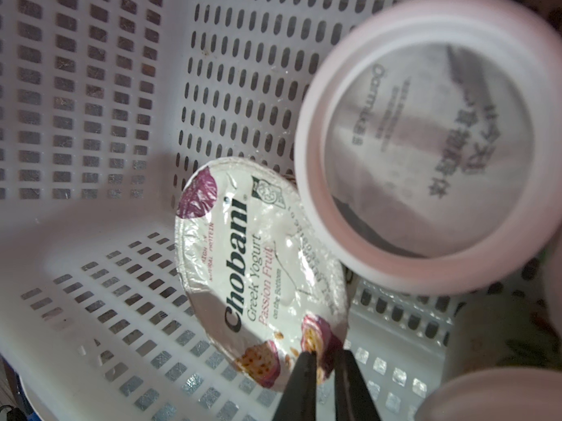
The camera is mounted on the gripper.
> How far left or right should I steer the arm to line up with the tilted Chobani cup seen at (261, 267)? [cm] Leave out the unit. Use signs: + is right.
-2.5
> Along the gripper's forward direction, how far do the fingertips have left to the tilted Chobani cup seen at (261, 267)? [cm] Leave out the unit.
2.8
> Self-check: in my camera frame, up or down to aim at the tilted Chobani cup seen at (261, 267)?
up
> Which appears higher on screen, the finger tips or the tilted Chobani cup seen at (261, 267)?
the tilted Chobani cup seen at (261, 267)
